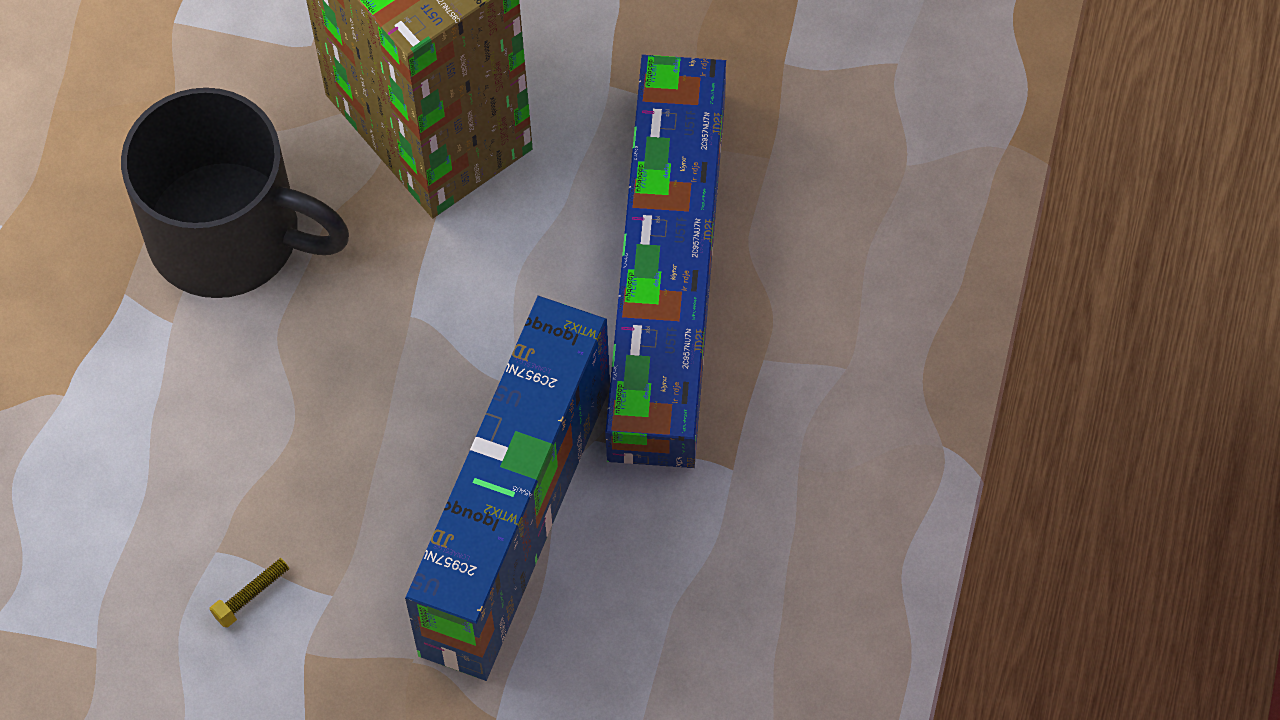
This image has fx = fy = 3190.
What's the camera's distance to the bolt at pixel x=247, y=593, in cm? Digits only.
158

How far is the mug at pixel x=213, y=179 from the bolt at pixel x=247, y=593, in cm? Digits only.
24

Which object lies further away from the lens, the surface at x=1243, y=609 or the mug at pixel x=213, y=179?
surface at x=1243, y=609

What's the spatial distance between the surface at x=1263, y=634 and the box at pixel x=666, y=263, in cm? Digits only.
77

